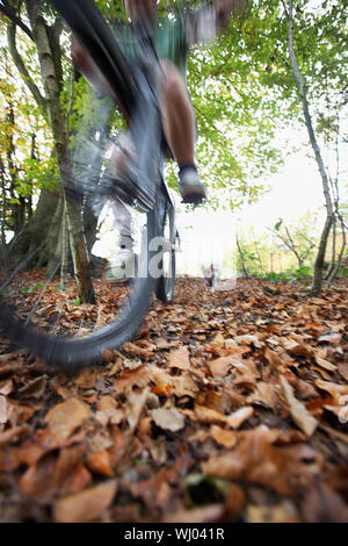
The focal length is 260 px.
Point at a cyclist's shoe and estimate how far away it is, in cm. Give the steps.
Location: (122, 263)
Endpoints: (116, 281), (130, 237)
Size in pixels = sqrt((130 - 116)^2 + (281 - 237)^2) = 46 px
Actual size ≈ 15.6 cm
Distance from the camera = focal length * actual size / size in pixels = 260 * 15.6 / 46 = 88.2 cm
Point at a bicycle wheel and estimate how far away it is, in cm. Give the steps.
Location: (167, 256)
Endpoints: (165, 302), (169, 203)
Size in pixels = sqrt((169 - 165)^2 + (302 - 203)^2) = 99 px
Actual size ≈ 50.4 cm
Distance from the camera = focal length * actual size / size in pixels = 260 * 50.4 / 99 = 132.4 cm
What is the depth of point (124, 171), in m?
0.733
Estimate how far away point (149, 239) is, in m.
0.898
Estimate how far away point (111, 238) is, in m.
0.916
